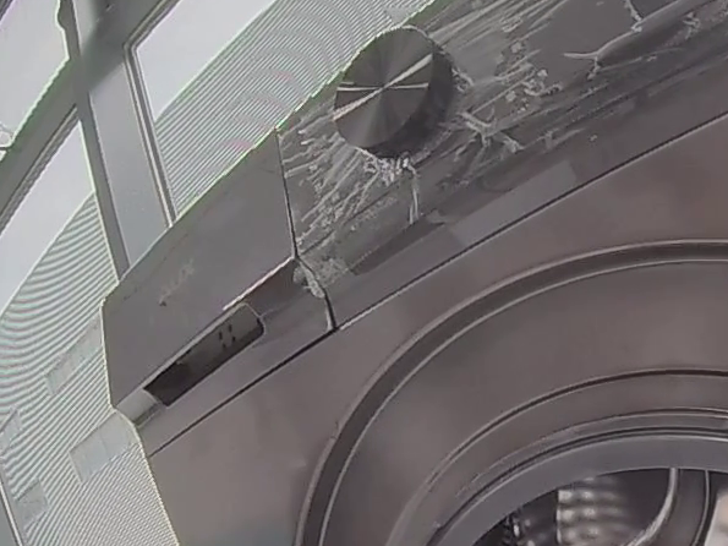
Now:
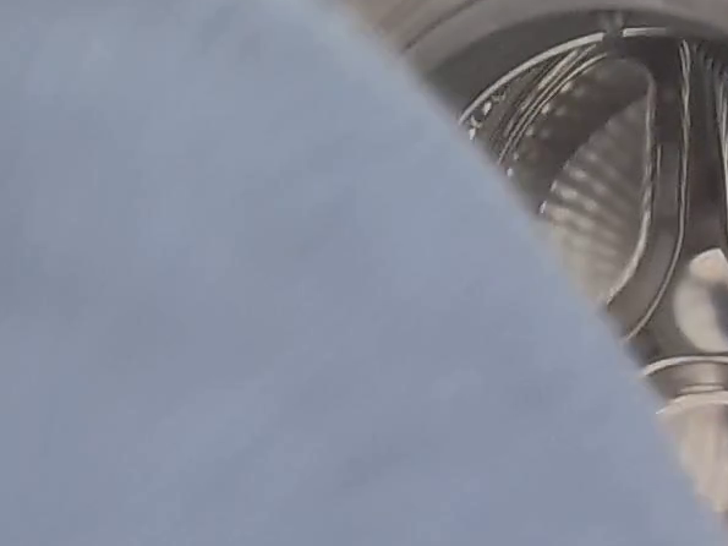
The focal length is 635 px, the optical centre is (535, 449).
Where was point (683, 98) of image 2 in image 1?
hidden
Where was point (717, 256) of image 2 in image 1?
out of view
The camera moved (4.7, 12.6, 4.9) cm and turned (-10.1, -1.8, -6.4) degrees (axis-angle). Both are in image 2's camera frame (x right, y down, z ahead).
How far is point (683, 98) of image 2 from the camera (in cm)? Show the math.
Same point in image 1: hidden, so can't triangulate
Depth ~ 45.9 cm
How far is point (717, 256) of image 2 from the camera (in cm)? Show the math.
Same point in image 1: out of view, so can't triangulate
Depth ~ 47.4 cm
